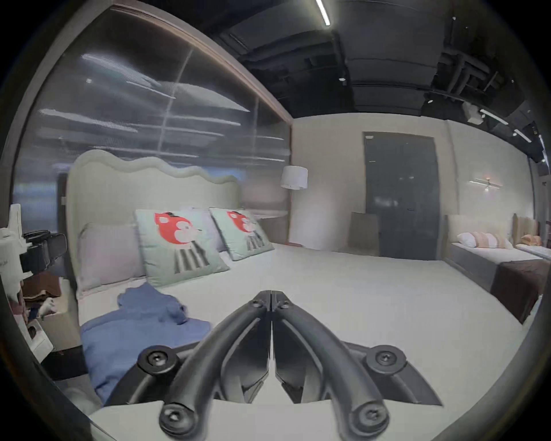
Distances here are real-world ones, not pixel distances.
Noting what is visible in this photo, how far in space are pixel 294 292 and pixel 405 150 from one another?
3031 mm

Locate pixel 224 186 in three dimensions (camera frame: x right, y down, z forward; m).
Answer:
(-0.492, -0.340, 1.502)

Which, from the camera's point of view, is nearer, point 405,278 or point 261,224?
point 405,278

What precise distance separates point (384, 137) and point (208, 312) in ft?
10.79

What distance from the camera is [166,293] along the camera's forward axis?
0.49 m

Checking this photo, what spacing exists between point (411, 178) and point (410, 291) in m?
2.52

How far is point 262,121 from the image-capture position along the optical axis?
6.921ft

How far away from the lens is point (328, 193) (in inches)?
107.80

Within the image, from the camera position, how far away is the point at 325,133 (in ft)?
8.87

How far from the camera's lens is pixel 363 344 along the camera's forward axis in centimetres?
29.5

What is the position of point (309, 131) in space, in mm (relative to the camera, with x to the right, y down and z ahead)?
(665, -1763, 2844)

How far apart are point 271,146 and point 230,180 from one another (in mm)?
1155

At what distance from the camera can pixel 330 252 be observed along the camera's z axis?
4.116ft

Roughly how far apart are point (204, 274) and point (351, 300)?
0.64 meters

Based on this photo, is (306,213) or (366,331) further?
(306,213)

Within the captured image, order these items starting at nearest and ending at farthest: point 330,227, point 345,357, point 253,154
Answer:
point 345,357, point 253,154, point 330,227

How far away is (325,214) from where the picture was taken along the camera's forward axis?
2770 mm

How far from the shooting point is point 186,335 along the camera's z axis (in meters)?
0.31

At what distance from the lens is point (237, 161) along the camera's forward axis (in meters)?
1.71

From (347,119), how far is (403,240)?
7.852ft

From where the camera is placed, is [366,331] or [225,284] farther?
[225,284]

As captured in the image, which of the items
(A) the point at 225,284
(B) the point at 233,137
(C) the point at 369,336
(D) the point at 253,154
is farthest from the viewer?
(D) the point at 253,154

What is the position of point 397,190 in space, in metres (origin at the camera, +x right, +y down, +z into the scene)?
(2.046, -0.517, 2.203)
